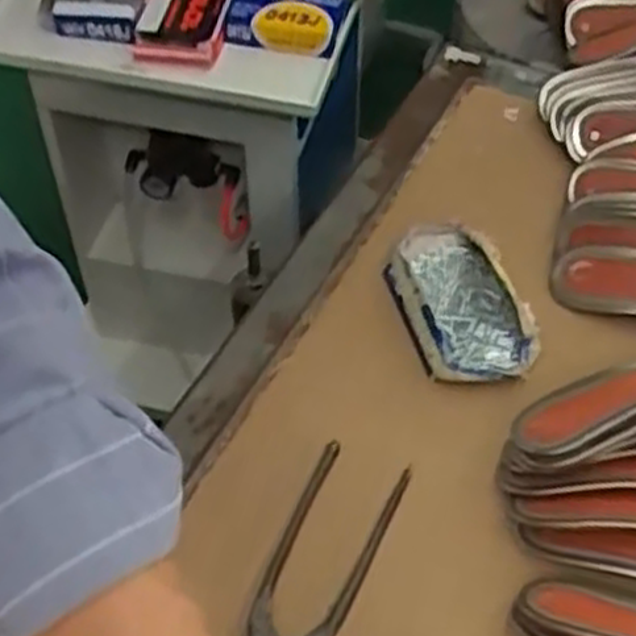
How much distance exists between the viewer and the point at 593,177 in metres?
0.708

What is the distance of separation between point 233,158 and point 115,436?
896 mm

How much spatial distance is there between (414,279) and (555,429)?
0.505 ft

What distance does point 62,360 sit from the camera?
0.339 meters

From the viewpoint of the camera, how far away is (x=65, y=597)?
0.325 m

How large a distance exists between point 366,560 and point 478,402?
127 millimetres

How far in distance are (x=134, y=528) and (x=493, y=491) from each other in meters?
0.320

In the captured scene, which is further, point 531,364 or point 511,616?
point 531,364

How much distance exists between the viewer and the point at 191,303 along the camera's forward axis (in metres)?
1.355

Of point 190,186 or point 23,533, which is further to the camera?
point 190,186

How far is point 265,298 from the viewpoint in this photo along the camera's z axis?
2.327 ft

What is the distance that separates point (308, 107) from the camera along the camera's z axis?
3.124 feet

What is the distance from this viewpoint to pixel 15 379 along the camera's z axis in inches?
13.10

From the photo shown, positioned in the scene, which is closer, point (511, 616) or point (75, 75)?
point (511, 616)

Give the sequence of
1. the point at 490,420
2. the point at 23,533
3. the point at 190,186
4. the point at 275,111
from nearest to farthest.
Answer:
the point at 23,533
the point at 490,420
the point at 275,111
the point at 190,186

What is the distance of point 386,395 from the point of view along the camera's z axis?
2.151ft

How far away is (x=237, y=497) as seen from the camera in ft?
2.028

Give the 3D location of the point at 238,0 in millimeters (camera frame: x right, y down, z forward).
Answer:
(-80, -323, 1018)

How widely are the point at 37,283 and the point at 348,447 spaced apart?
0.324 metres

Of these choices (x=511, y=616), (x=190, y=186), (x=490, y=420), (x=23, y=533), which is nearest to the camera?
(x=23, y=533)

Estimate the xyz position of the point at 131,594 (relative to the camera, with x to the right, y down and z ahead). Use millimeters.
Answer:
(-57, 85, 318)

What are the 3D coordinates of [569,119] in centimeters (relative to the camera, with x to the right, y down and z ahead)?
(19.1, -15.1, 74.5)

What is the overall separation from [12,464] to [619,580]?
1.192ft
